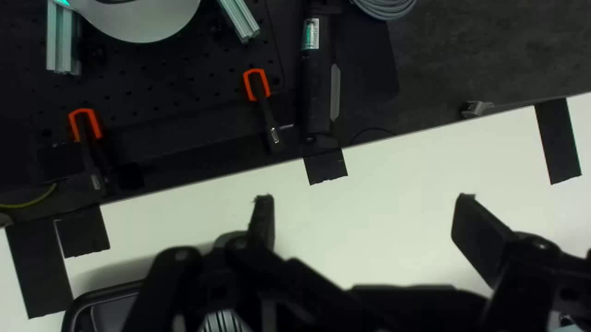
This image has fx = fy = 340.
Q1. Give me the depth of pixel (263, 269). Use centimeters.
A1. about 9.5 cm

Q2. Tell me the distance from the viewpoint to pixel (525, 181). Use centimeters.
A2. about 46.3 cm

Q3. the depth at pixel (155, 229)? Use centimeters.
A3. about 39.8 cm

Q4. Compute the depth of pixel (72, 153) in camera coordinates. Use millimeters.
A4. about 416 mm

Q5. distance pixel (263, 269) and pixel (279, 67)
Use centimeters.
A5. about 37.2 cm

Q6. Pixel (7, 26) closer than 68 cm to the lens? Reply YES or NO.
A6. YES

